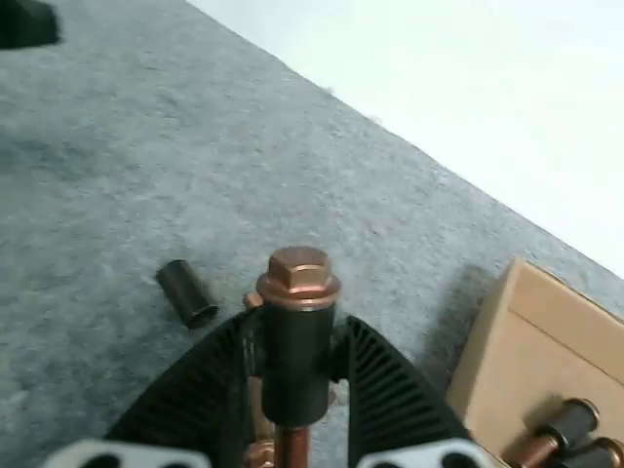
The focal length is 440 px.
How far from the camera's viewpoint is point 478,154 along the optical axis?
0.44m

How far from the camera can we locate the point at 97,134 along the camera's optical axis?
30.1 centimetres

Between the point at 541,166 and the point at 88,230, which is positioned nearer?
the point at 88,230

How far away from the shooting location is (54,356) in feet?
0.62

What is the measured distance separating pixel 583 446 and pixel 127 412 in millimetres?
260

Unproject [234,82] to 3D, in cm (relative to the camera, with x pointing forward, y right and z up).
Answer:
(42.7, -8.6, 14.7)

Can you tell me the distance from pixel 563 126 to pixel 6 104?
43.5cm

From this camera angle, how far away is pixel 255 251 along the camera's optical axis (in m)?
0.28

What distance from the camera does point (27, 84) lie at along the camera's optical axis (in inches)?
12.41

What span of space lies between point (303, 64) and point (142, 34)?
6.55 inches

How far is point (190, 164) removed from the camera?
0.31 meters

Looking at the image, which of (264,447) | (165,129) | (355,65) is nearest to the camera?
(264,447)

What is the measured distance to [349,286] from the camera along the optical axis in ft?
0.93

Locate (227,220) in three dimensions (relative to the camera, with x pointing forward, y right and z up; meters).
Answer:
(0.285, -0.062, 0.009)

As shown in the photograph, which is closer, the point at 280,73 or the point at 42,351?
the point at 42,351

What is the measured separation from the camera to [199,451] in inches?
2.95

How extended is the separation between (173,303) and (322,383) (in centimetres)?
12.8

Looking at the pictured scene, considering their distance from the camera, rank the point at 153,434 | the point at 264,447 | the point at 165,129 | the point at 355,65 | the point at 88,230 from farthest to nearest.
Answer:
the point at 355,65 > the point at 165,129 > the point at 88,230 > the point at 264,447 > the point at 153,434

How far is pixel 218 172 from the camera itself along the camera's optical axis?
0.32 metres

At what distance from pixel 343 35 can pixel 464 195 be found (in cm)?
20.6

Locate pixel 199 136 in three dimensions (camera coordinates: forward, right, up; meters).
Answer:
(0.343, -0.097, 0.077)

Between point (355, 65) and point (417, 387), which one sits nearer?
point (417, 387)

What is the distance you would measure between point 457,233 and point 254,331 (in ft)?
0.96
